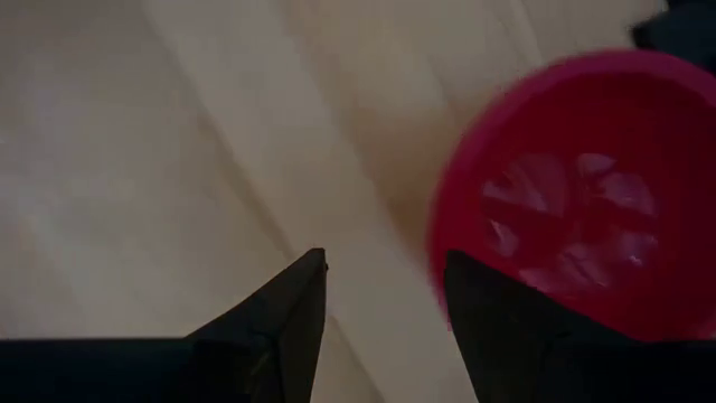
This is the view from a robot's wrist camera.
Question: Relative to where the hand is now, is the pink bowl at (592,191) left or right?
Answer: From what I can see, right.

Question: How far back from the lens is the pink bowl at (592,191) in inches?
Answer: Around 5 inches.

